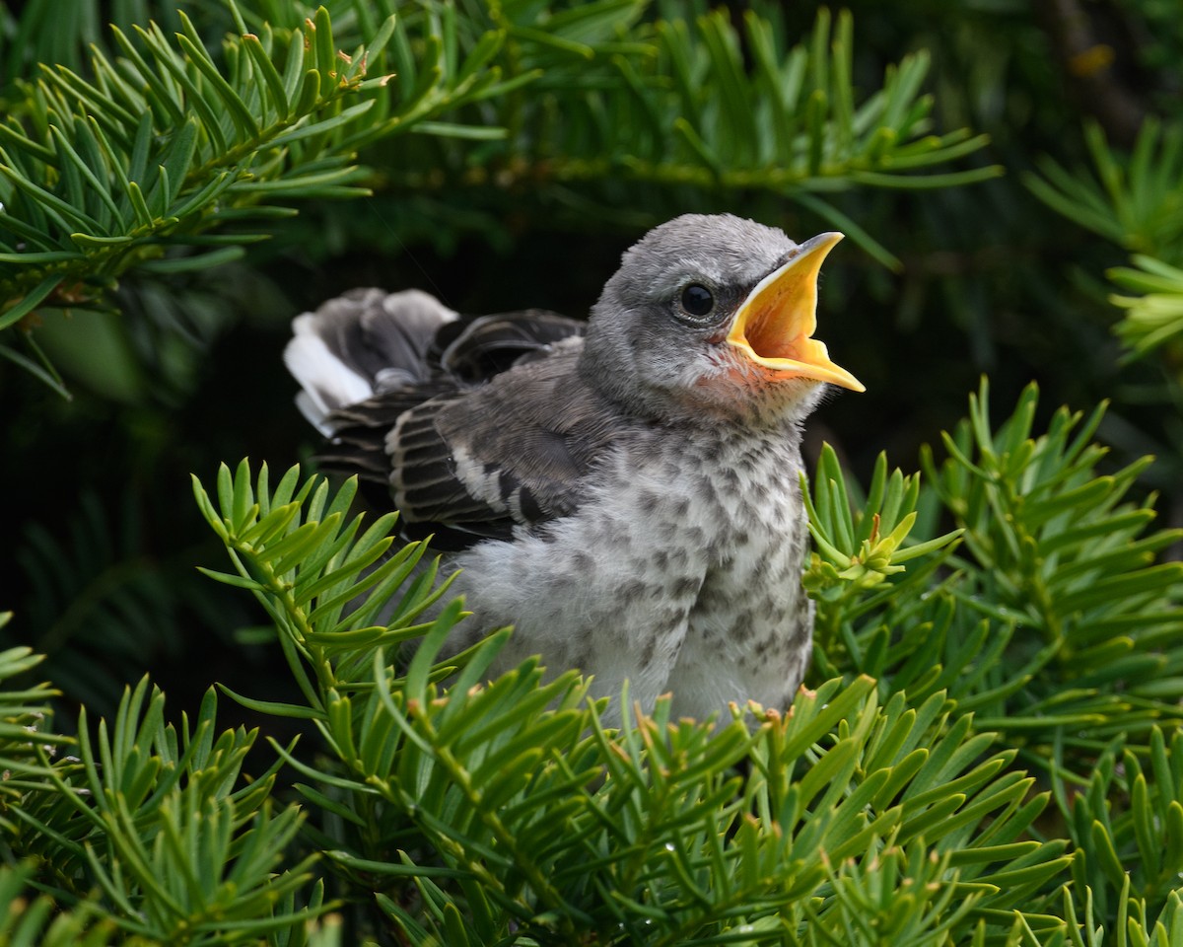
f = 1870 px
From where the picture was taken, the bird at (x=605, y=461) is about 32 cm away.
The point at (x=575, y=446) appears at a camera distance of 33 cm.
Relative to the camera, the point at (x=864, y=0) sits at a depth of 38 cm.
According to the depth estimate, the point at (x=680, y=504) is 31 cm from the camera.
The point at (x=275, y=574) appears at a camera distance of 24 cm.
